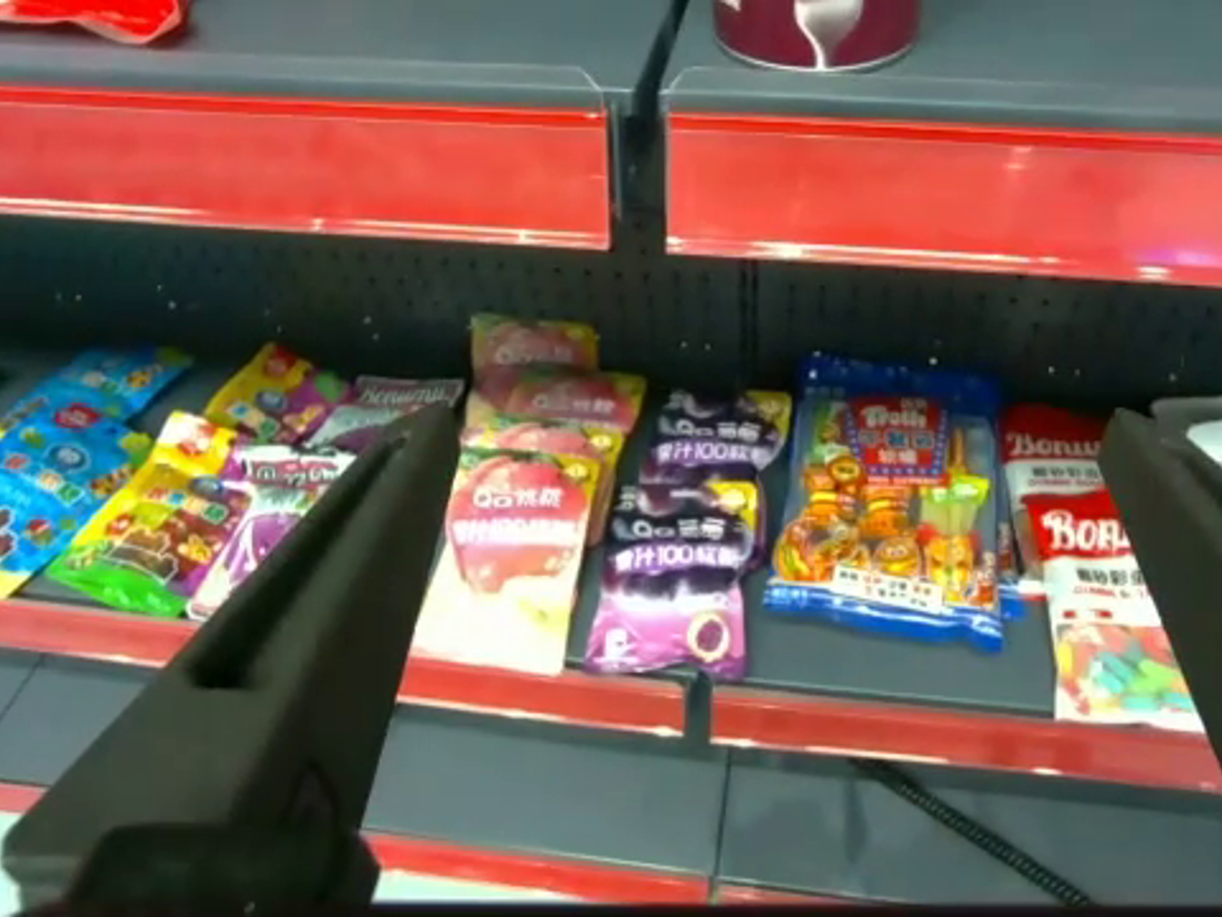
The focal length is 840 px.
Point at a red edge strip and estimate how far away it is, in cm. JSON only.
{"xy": [612, 701], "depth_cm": 56.3}
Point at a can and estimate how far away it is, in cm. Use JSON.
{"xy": [833, 36], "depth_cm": 23.7}
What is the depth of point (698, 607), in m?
0.57
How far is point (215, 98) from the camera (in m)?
0.26
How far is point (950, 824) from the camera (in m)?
0.86
